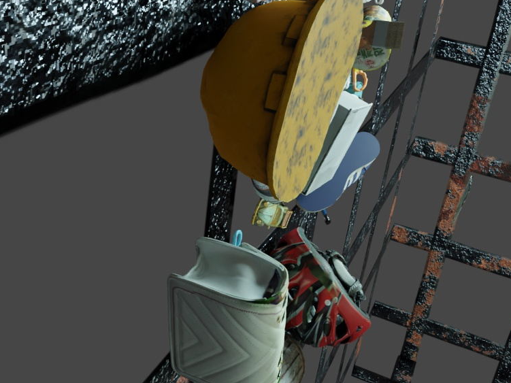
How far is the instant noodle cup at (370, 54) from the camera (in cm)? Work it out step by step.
Opposite edges: (379, 5), (367, 71)
Physical size ≈ 12.9 cm
Size in pixels = √((379 − 367)² + (71 − 5)²) = 67 px
Focal length ≈ 620 px
Depth = focal length × physical size / size in pixels = 620 × 12.9 / 67 = 119.4 cm
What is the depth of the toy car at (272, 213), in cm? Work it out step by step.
Opposite edges: (254, 211), (289, 219)
Physical size ≈ 5.9 cm
Size in pixels = √((289 − 254)² + (219 − 211)²) = 36 px
Depth = focal length × physical size / size in pixels = 620 × 5.9 / 36 = 101.6 cm
